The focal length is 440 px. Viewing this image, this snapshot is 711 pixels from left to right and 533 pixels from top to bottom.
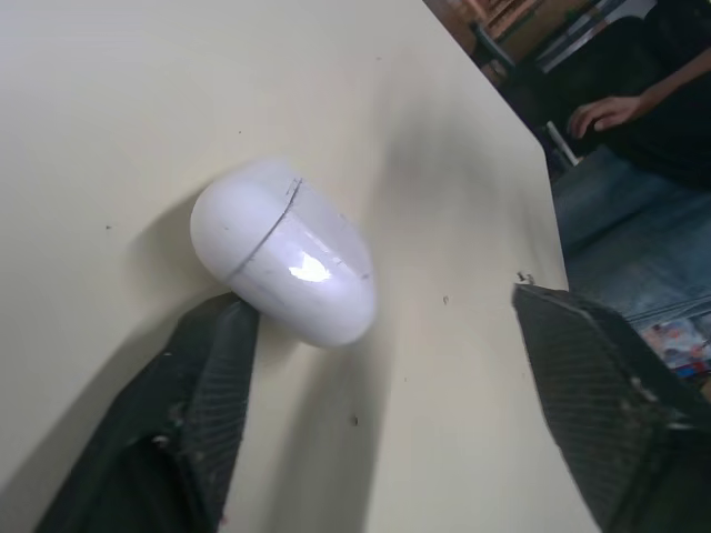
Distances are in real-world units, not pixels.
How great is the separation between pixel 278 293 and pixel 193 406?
3.0 centimetres

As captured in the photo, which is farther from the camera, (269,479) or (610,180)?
(610,180)

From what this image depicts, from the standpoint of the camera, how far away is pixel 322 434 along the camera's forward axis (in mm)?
106

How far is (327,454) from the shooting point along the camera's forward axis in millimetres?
104

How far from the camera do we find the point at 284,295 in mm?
88

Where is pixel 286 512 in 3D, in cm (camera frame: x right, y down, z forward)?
(-1.4, 5.2, 9.0)

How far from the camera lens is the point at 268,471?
0.299ft

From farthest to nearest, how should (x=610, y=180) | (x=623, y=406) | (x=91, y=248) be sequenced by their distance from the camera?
(x=610, y=180), (x=91, y=248), (x=623, y=406)

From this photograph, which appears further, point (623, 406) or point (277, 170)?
point (277, 170)

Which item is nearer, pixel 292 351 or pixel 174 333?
pixel 174 333

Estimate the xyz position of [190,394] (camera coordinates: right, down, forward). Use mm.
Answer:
(-23, 18, 62)

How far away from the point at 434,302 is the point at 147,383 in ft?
0.413

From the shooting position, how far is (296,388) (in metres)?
0.105

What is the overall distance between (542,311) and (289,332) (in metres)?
0.055

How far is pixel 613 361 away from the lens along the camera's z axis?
65 mm

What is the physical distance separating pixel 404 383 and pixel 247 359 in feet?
0.217

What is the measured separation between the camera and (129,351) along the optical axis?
0.083 metres

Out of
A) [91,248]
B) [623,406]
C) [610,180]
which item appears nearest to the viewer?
[623,406]

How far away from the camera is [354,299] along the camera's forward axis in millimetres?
93

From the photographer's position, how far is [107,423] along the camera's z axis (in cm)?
6.0

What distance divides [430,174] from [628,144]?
3.088 ft

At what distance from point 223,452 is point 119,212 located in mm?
57

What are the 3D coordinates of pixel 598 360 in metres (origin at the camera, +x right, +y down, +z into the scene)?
(0.039, 0.015, 0.068)
